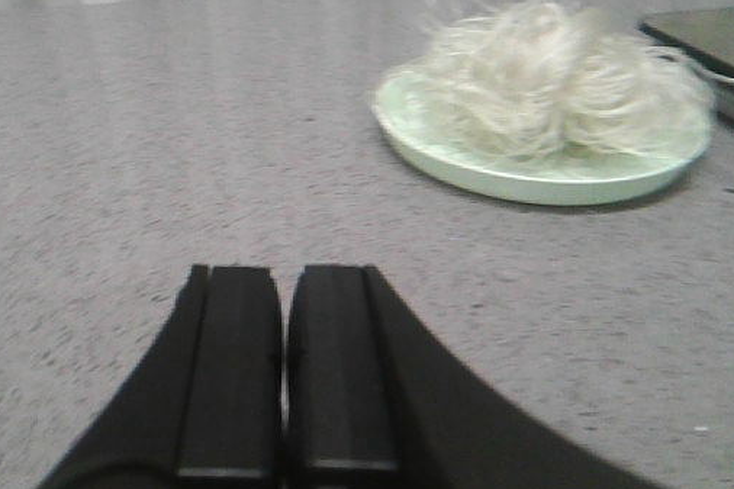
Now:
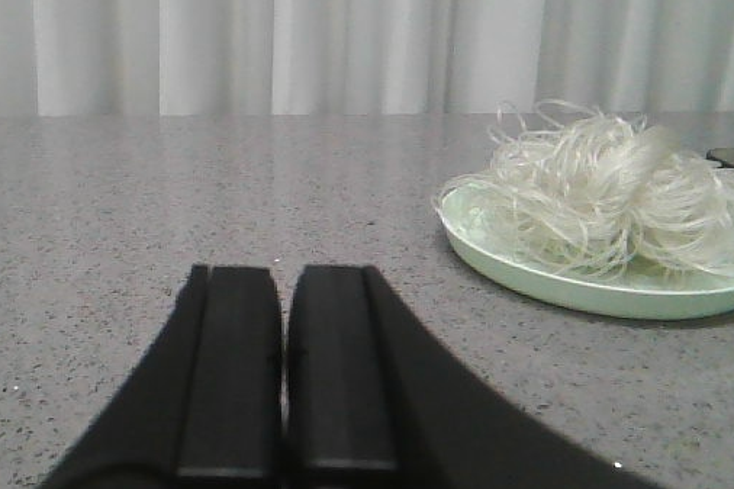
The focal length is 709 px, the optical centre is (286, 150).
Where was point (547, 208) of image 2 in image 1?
[480, 100]
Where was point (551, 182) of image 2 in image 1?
[484, 72]
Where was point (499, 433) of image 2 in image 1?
on the gripper
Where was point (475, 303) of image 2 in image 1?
[412, 201]
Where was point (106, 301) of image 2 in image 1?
[41, 231]
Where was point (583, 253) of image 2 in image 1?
[516, 143]
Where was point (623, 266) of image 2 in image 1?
[554, 152]
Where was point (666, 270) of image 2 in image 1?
[596, 153]
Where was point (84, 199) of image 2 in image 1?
[9, 113]
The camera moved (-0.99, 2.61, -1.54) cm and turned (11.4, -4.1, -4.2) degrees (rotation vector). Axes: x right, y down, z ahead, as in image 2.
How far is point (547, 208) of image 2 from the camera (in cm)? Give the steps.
Match in image 1: (480, 100)
Lens distortion: small
With the camera's turn undone = (480, 100) rotated by (-11.4, 4.1, 4.2) degrees = (536, 259)
Shift in y = 259 − 208 = 51 px
Pixels from centre = 259 − 150 = 109 px
Depth = (focal length × move down − pixels from centre × move ahead) ÷ shift = (709 × 2.61 − 109 × (-1.54)) ÷ 51 = (1850.49 − (-167.86)) ÷ 51 = 2018.35 ÷ 51 = 39.6 cm
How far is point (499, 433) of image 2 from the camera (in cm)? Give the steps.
Match in image 1: it moves with the camera, so can't triangulate
Estimated depth ≈ 7.1 cm
